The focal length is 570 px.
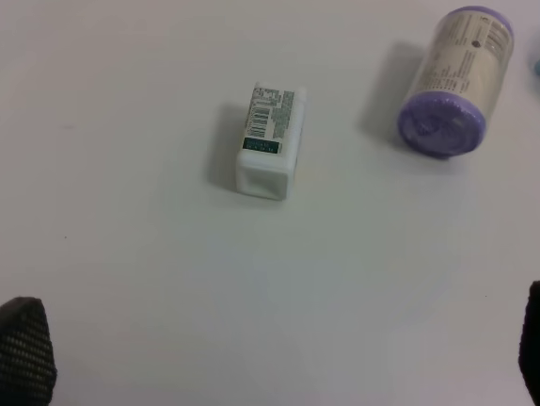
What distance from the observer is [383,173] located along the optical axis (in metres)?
0.445

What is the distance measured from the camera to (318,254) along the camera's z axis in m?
0.404

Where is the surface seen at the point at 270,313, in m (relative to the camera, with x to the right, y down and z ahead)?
(0.000, 0.073, 0.379)

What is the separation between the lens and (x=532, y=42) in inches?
21.01

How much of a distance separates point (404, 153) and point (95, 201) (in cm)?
23.9

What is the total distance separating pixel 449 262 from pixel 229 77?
23.3 cm

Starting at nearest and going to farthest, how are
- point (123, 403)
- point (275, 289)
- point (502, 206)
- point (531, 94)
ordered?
point (123, 403), point (275, 289), point (502, 206), point (531, 94)

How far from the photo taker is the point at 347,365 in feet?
1.194

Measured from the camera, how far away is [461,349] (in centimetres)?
37.4

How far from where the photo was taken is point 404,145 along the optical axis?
46.1 centimetres

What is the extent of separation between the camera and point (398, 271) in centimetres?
40.1

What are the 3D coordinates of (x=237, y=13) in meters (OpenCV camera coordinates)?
(-0.030, -0.175, 0.531)

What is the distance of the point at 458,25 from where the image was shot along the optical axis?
1.472ft

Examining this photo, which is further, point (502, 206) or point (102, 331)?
point (502, 206)

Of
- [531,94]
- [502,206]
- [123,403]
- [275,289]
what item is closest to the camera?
[123,403]

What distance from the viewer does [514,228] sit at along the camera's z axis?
42.5 centimetres

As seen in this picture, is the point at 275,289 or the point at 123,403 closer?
the point at 123,403

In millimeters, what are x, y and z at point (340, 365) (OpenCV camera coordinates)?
(44, 102, 363)

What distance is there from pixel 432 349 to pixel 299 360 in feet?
0.283

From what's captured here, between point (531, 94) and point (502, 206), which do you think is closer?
point (502, 206)

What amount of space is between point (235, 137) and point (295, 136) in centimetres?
6.5

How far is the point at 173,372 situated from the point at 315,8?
357 mm
